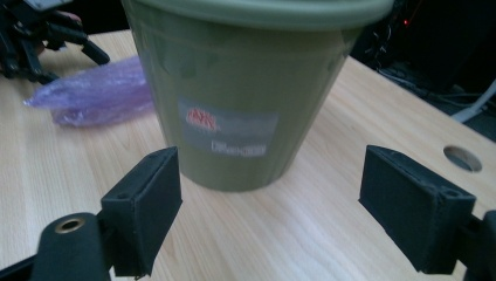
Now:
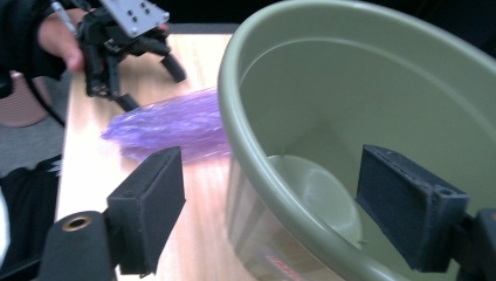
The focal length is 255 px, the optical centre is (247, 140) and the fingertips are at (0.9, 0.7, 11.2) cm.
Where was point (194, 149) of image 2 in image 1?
[127, 104]
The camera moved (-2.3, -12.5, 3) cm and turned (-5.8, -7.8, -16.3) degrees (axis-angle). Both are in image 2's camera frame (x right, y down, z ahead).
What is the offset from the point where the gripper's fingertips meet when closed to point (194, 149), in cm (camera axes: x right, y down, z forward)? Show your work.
Same point in image 1: (127, 104)
Lens distortion: small
With the camera's turn undone = (127, 104) rotated by (5.8, 7.8, 16.3) degrees = (182, 53)
Parallax in y = 53 - 149 = -96 px
Pixels from centre = 53 - 140 = -87 px
Depth = (focal length · move down - pixels from centre · move ahead) / parallax = (255 · (-12.5) - (-87) · 3) / (-96) = (-3187.5 - (-261)) / (-96) = -2926.5 / (-96) = 30.5 cm
Right of the camera = (x - centre x) · depth / focal length = (194 - 247) · 30.5 / 255 = -6.3 cm
Down from the camera = (y - centre y) · depth / focal length = (149 - 140) · 30.5 / 255 = 1.1 cm
Offset = (right, down, depth) - fingertips = (-6.3, 1.1, 30.5) - (0.9, 0.7, 11.2) = (-7.2, 0.4, 19.3) cm
Is that point where the fingertips would close? no
